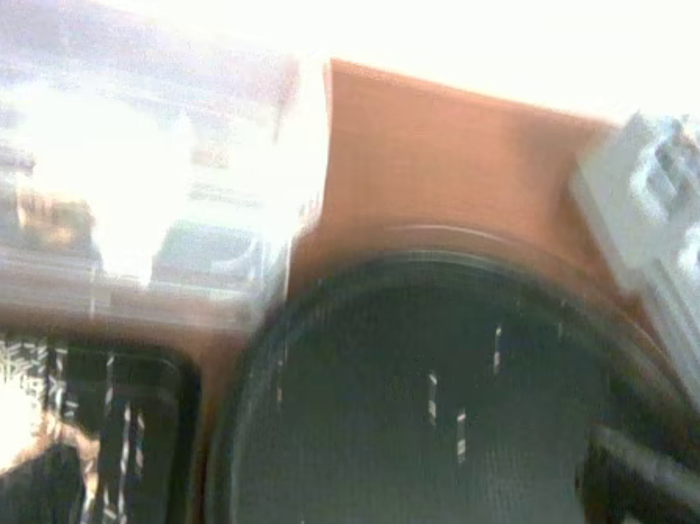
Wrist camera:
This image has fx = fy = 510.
Q1. Would lining up on the tray located at (130,423) mean heading right? (yes/no)
A1. no

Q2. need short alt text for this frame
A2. Blurry wrist-camera view of containers on a brown table

Q3. What lateral correction lines the TCP up with the tub located at (224,172)?
A3. 8.2cm to the left or so.

Q4. Determine if the end effector, advanced 16cm along its pointing direction, would still be short of the tub located at (224,172). (yes/no)
A4. yes

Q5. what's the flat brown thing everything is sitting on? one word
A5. Table

Q6. From the tips of the fingers, how far forward along the approach axis is the tray located at (130,423)?
A6. Around 13.4cm forward.

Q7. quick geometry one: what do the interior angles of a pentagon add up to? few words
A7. 540 degrees in total

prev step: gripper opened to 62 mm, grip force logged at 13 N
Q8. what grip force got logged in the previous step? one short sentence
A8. The logged grip force was 13 N.

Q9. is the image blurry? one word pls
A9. Yes

